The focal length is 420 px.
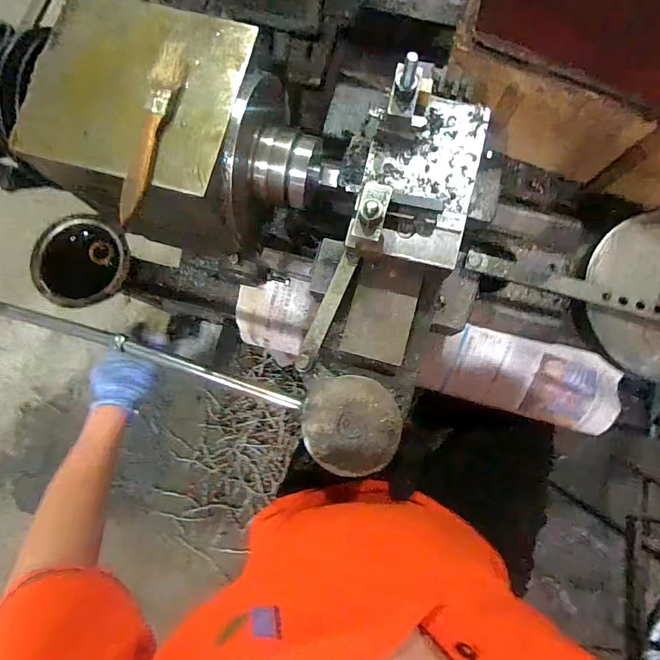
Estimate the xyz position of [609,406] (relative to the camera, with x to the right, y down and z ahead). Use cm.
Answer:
(37.7, 10.3, 56.3)

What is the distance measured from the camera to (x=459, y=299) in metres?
0.466

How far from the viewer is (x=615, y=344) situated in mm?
464

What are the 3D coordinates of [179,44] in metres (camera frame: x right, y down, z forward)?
(-0.123, -0.234, 0.341)

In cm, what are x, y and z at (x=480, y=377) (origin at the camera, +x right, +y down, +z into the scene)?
(20.8, 6.5, 57.6)

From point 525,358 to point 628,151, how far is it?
0.946 feet

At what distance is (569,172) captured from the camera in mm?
593

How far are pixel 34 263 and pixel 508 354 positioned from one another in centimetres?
66.3

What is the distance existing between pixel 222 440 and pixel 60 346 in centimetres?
61.9

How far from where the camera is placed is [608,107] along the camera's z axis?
47.6cm

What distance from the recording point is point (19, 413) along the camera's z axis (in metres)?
1.304

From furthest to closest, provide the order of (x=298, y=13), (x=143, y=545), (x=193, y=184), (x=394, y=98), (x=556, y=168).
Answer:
(x=143, y=545) → (x=556, y=168) → (x=298, y=13) → (x=394, y=98) → (x=193, y=184)

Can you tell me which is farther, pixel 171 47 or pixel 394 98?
pixel 394 98

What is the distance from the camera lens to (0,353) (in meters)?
1.252

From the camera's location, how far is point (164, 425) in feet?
4.221

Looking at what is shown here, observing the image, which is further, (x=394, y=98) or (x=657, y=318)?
(x=657, y=318)

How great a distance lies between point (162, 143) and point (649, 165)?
57.0 cm

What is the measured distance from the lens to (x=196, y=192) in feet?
1.067

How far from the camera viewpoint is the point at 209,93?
0.346 metres

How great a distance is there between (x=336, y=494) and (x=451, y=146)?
1.425 ft

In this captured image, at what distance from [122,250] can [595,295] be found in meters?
0.603

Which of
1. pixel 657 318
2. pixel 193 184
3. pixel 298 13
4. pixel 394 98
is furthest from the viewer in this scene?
pixel 298 13

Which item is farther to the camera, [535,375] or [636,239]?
[535,375]
